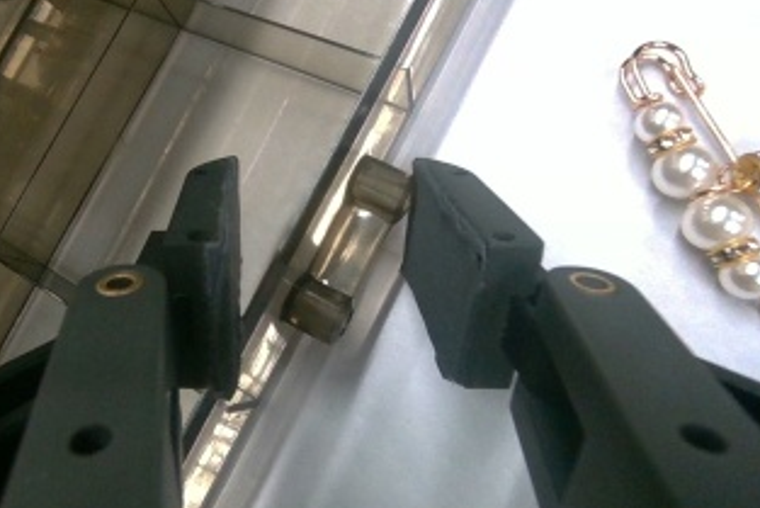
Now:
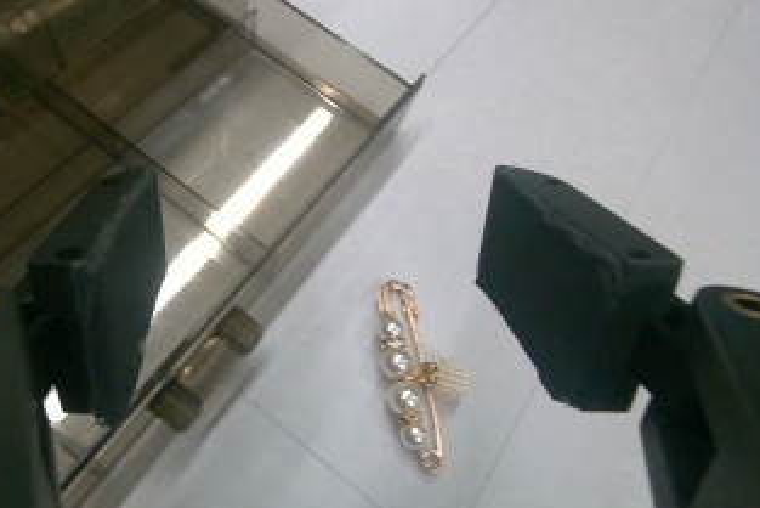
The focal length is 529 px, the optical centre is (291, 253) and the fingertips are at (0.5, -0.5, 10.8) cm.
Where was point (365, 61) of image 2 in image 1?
out of view
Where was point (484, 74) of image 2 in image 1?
out of view
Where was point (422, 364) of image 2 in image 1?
[736, 160]
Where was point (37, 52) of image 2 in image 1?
out of view
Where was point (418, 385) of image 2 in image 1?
[738, 195]
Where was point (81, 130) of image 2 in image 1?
out of view
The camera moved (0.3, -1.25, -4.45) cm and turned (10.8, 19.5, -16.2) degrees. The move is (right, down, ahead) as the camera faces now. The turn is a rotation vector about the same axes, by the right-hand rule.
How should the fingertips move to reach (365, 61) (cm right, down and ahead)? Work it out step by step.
Same point in image 1: out of view, so can't triangulate
Depth ≈ 18.0 cm
Right of the camera = (x - centre x) * depth / focal length = (365 - 291) * 18.0 / 529 = 2.5 cm
Down from the camera = (y - centre y) * depth / focal length = (61 - 253) * 18.0 / 529 = -6.5 cm
Offset = (right, down, depth) - fingertips = (2.5, -6.5, 18.0) - (0.5, -0.5, 10.8) = (2.0, -6.0, 7.2) cm
Would the fingertips close on that exact spot? no
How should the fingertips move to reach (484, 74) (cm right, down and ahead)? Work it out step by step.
Same point in image 1: out of view, so can't triangulate
Depth ≈ 21.8 cm
Right of the camera = (x - centre x) * depth / focal length = (484 - 291) * 21.8 / 529 = 8.0 cm
Down from the camera = (y - centre y) * depth / focal length = (74 - 253) * 21.8 / 529 = -7.4 cm
Offset = (right, down, depth) - fingertips = (8.0, -7.4, 21.8) - (0.5, -0.5, 10.8) = (7.5, -6.9, 11.0) cm
Would the fingertips close on that exact spot? no
